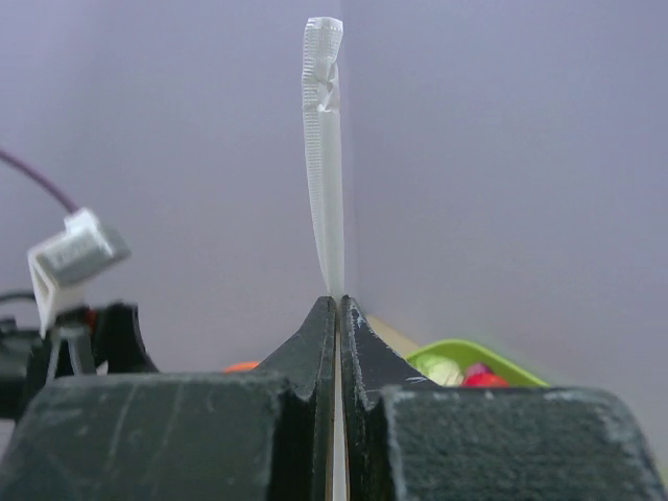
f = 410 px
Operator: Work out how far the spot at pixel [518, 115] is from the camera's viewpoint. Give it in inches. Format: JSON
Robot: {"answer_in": 20.5}
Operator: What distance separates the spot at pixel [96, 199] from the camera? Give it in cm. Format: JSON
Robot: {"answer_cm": 56.6}
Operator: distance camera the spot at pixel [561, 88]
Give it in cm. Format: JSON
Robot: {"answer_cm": 47.3}
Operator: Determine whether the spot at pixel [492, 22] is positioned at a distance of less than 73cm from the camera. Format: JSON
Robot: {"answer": true}
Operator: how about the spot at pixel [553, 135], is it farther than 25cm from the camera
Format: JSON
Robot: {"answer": true}
